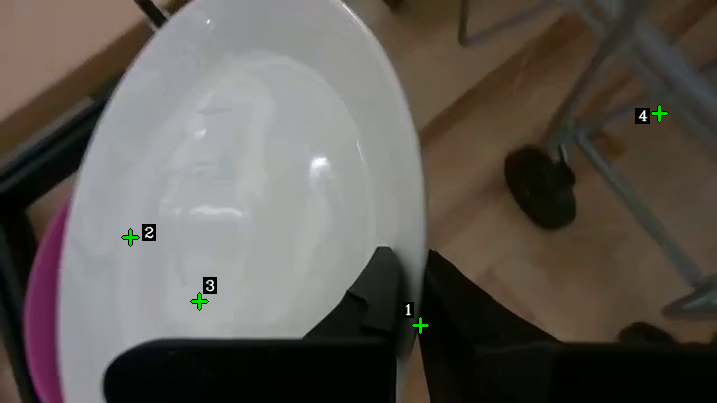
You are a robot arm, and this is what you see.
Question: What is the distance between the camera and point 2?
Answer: Approximately 16.8 cm.

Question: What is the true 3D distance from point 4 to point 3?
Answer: I'd say 25.4 cm.

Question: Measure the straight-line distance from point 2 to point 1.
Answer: About 14.8 cm, straight-line.

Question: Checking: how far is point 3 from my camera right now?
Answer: Close to 15.2 cm.

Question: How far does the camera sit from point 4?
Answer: Somewhere near 19.8 cm.

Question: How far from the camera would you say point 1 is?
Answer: 8.5 cm, roughly.

